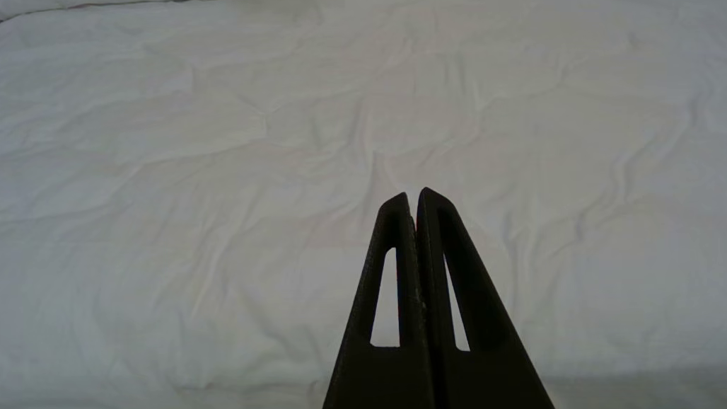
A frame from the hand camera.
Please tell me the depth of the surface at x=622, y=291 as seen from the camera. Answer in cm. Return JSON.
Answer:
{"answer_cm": 42.0}
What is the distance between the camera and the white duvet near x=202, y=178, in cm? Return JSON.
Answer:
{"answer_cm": 56.9}
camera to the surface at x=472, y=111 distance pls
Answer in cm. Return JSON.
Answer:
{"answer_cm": 66.9}
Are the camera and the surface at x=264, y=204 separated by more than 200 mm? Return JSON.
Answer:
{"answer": true}
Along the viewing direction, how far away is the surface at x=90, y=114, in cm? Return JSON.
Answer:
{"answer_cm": 70.4}
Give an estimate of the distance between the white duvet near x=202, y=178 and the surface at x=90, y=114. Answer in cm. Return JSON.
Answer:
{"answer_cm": 27.3}
